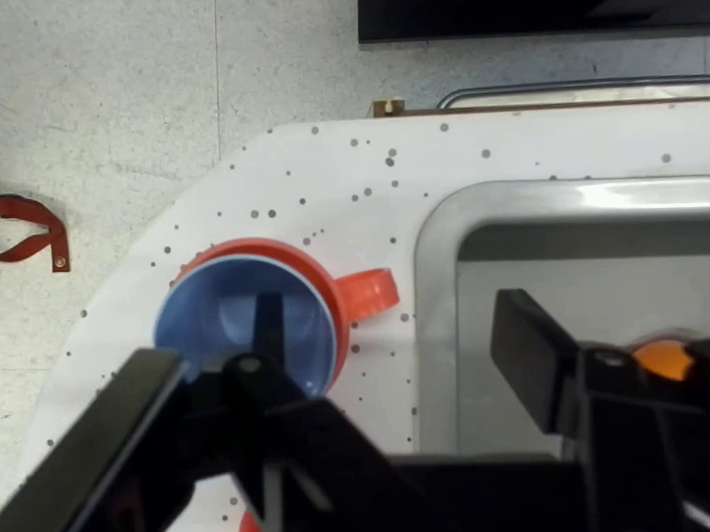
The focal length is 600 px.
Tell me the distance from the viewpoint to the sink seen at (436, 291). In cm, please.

About 21cm from the camera.

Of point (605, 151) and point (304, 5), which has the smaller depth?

Pretty sure it's point (605, 151).

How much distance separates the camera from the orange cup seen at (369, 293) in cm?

Maybe 19cm.

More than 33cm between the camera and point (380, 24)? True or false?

true

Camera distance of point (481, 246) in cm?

Estimated at 28cm.

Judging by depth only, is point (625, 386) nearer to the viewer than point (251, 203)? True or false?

true

